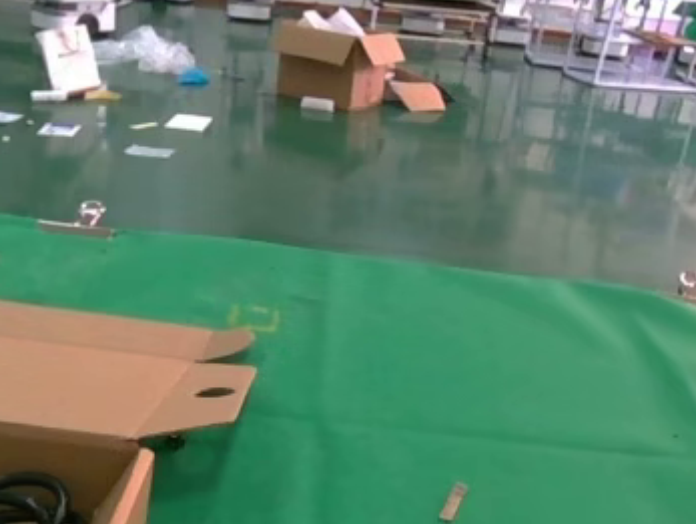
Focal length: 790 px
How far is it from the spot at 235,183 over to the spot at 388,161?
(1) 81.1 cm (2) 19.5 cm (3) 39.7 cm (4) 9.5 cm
(1)
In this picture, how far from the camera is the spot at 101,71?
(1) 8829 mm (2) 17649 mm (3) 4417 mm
(3)
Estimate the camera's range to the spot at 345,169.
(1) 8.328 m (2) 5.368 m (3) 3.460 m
(3)
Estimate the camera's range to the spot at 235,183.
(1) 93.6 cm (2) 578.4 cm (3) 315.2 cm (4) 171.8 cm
(3)
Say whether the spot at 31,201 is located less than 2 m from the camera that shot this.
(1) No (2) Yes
(1)
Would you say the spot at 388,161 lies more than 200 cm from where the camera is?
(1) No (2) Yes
(2)
